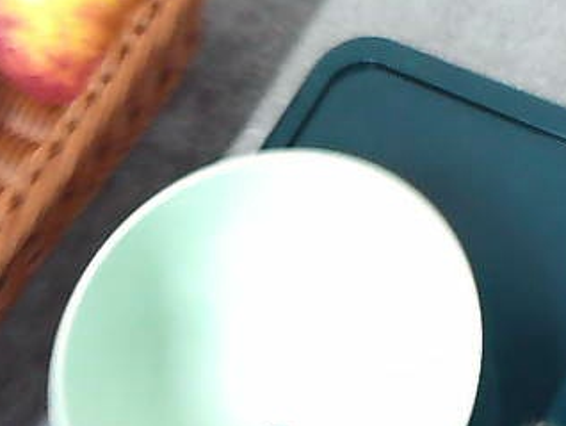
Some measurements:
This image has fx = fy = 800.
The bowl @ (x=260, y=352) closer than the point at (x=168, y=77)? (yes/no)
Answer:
Yes
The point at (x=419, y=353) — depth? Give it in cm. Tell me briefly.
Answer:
The camera sees the point at (x=419, y=353) at a depth of 26.3 cm.
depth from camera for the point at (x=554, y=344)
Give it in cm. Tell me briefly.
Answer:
In camera coordinates, the point at (x=554, y=344) has a depth of 27.5 cm.
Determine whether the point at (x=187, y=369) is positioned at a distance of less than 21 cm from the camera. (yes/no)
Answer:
No
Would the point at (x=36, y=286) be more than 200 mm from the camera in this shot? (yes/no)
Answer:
Yes
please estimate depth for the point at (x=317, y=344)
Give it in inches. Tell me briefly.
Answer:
The point at (x=317, y=344) sits 11.4 in from the camera.
